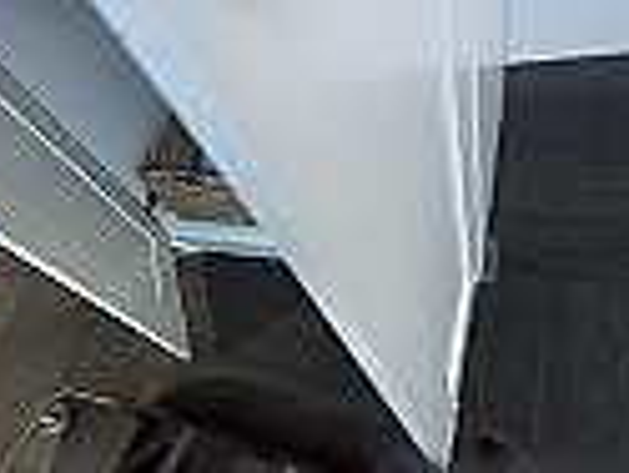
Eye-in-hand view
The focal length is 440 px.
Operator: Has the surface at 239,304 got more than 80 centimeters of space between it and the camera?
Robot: yes
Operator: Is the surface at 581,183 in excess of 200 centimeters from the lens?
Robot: no
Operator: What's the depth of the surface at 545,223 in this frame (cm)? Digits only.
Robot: 99.6
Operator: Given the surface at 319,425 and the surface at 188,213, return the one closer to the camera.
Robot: surface at 319,425
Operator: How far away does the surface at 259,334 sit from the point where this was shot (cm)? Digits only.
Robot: 104.8
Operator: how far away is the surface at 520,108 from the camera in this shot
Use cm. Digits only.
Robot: 117.0
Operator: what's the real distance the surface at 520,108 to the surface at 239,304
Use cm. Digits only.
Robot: 86.7
